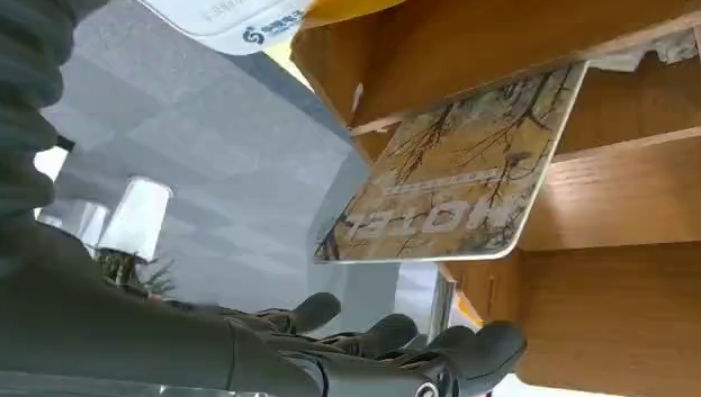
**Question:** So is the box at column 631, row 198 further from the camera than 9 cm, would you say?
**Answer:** yes

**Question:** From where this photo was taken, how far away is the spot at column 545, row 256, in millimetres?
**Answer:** About 224 mm.

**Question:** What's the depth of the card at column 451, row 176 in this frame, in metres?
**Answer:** It's 0.108 m away.

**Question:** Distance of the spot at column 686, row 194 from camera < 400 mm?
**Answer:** yes

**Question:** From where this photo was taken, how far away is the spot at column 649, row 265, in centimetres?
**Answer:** It's roughly 19.1 cm from the lens.

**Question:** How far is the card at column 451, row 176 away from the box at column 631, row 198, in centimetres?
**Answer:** roughly 11.4 cm

